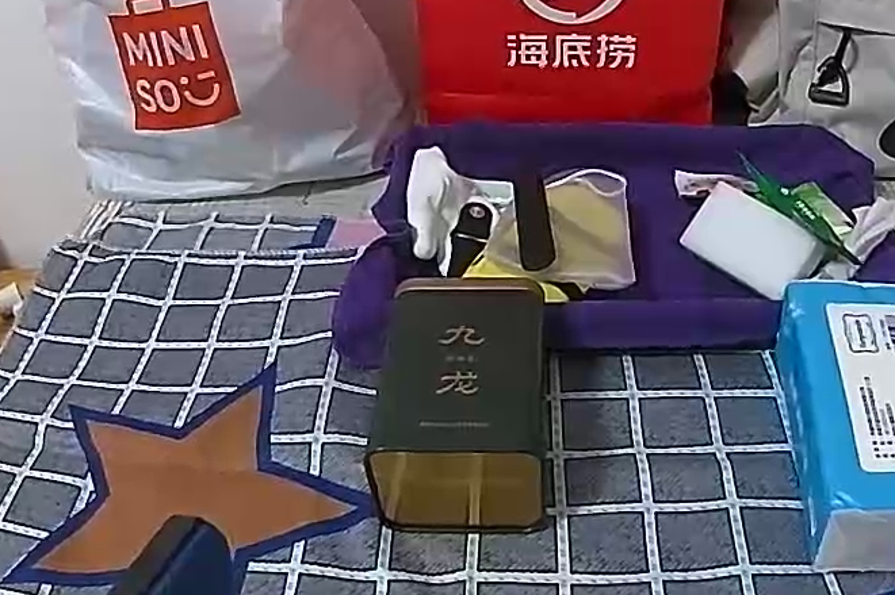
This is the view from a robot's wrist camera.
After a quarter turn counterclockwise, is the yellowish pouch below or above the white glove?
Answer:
above
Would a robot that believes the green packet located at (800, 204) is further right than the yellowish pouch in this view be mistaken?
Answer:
no
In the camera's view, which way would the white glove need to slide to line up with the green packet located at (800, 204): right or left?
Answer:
right
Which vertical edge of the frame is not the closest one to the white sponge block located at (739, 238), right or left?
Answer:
left
